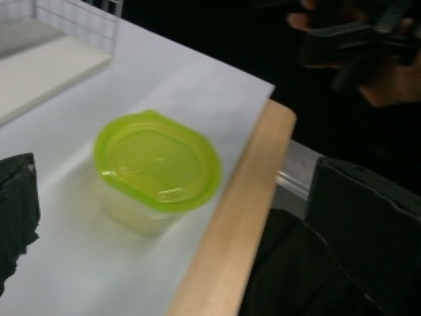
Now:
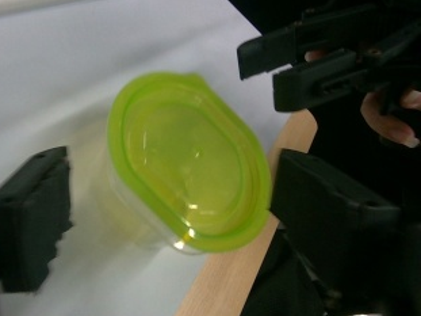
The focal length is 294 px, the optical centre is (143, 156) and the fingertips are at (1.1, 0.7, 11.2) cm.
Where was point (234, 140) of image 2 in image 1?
[187, 142]
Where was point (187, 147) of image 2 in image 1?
[153, 156]
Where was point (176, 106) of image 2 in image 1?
[139, 133]
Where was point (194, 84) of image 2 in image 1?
[150, 116]
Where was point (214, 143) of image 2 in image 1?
[172, 148]
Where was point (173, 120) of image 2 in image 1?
[137, 142]
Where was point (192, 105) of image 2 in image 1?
[151, 129]
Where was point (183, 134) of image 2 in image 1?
[145, 149]
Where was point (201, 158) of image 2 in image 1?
[165, 160]
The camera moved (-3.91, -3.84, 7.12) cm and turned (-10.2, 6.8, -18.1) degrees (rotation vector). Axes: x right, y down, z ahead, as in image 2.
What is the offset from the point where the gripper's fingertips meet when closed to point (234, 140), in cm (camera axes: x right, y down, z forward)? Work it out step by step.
In image 1: (187, 142)
Lens distortion: small
With the camera's turn undone = (187, 142) rotated by (10.2, -6.8, 18.1) degrees = (163, 99)
Shift in x = 163 - 234 = -71 px
Pixels from centre = 163 - 143 = 20 px
Depth = (focal length * move right - pixels from centre * move ahead) / shift = (294 * (-3.91) - 20 * 7.12) / (-71) = (-1149.54 - 142.4) / (-71) = -1291.94 / (-71) = 18.2 cm
Right of the camera = (x - centre x) * depth / focal length = (234 - 143) * 18.2 / 294 = 5.6 cm
Down from the camera = (y - centre y) * depth / focal length = (140 - 156) * 18.2 / 294 = -1.0 cm
From the fingertips = (right, down, depth) - fingertips = (5.6, -1.0, 18.2) - (1.1, 0.7, 11.2) = (4.5, -1.7, 7.0) cm
Between the fingers? no
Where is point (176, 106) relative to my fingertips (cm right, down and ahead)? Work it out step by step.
In image 1: (139, 133)
Lens distortion: small
With the camera's turn undone = (139, 133) rotated by (10.2, -6.8, 18.1) degrees = (120, 74)
Shift in x = 120 - 176 = -56 px
Pixels from centre = 120 - 143 = -23 px
Depth = (focal length * move right - pixels from centre * move ahead) / shift = (294 * (-3.91) - (-23) * 7.12) / (-56) = (-1149.54 - (-163.76)) / (-56) = -985.78 / (-56) = 17.6 cm
Right of the camera = (x - centre x) * depth / focal length = (176 - 143) * 17.6 / 294 = 2.0 cm
Down from the camera = (y - centre y) * depth / focal length = (106 - 156) * 17.6 / 294 = -3.0 cm
From the fingertips = (right, down, depth) - fingertips = (2.0, -3.0, 17.6) - (1.1, 0.7, 11.2) = (0.9, -3.7, 6.4) cm
Between the fingers? no
